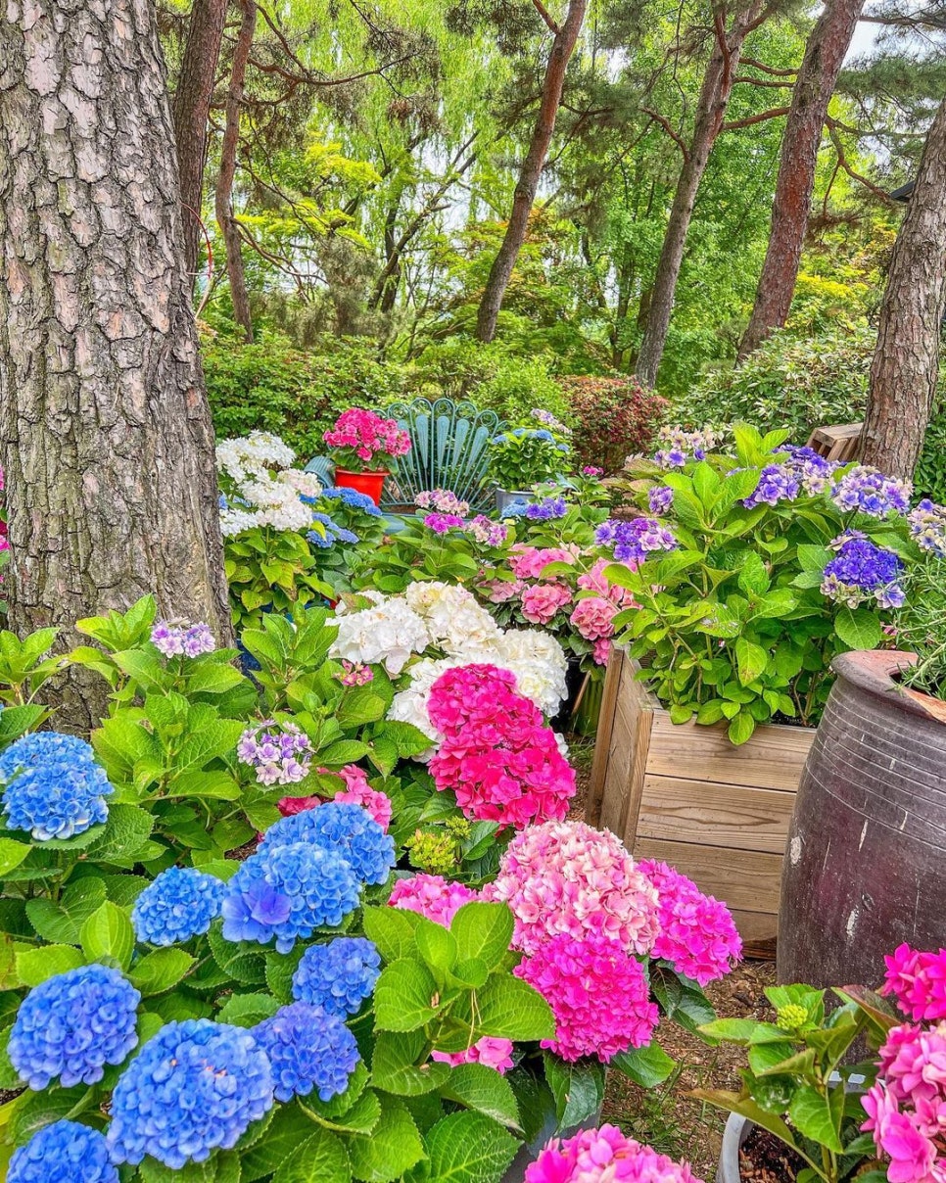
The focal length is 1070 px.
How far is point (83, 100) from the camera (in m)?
1.646
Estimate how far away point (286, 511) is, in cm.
236.1
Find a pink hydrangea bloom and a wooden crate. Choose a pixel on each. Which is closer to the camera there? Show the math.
Pink hydrangea bloom: at (575, 887), depth ≈ 126.5 cm
Wooden crate: at (696, 796), depth ≈ 182.9 cm
Comparison: 126.5 < 182.9
Closer: pink hydrangea bloom
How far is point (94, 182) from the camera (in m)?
1.667
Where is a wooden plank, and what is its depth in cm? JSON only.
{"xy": [727, 758], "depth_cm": 182.0}
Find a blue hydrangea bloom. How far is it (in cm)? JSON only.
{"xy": [189, 1093], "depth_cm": 92.6}
